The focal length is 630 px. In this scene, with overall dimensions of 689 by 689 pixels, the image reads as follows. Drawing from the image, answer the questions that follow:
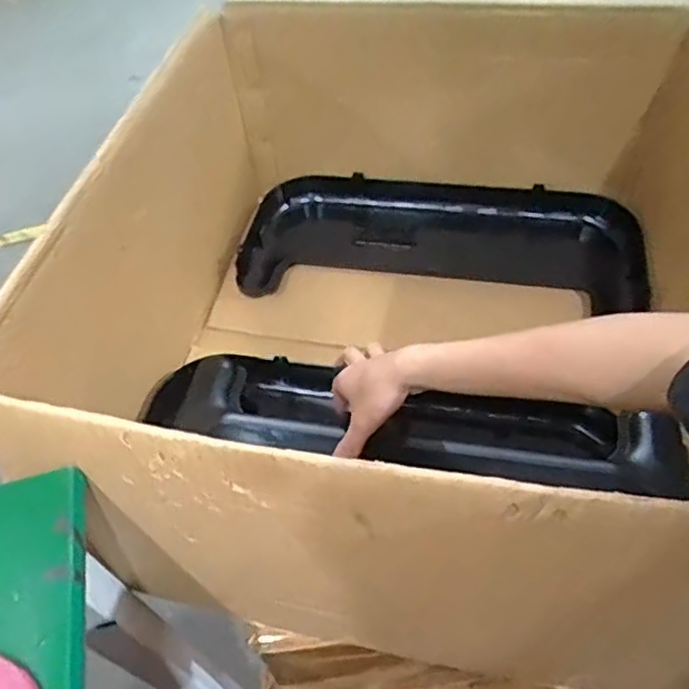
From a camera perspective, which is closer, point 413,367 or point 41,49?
point 413,367

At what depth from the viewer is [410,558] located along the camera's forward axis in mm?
390

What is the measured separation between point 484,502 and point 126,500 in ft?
0.778

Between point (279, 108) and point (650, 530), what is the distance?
0.697 metres

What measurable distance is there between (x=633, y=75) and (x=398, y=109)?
0.920 ft

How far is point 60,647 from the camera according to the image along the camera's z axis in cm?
33.8

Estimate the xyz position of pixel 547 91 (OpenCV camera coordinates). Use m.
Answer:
(0.247, -0.306, 0.770)

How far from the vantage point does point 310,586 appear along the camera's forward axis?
452mm

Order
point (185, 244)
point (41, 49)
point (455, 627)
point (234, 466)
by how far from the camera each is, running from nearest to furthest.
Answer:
1. point (234, 466)
2. point (455, 627)
3. point (185, 244)
4. point (41, 49)

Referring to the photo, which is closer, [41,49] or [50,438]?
[50,438]

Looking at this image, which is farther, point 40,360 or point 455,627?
point 40,360

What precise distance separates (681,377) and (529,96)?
544 mm

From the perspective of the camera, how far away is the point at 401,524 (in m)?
0.369

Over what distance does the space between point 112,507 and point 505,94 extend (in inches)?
26.09

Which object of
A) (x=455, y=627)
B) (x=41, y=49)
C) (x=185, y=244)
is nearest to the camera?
(x=455, y=627)

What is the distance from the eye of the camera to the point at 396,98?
32.11 inches

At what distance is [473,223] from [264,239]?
11.38 inches

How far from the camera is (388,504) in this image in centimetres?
35.9

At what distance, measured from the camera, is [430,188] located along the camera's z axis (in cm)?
88.5

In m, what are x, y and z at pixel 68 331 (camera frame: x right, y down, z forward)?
(-0.234, -0.011, 0.538)

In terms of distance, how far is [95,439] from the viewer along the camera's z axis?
0.383m

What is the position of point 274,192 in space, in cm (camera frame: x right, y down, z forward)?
(-9.5, -20.7, 86.2)

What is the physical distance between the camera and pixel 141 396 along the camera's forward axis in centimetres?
66.6
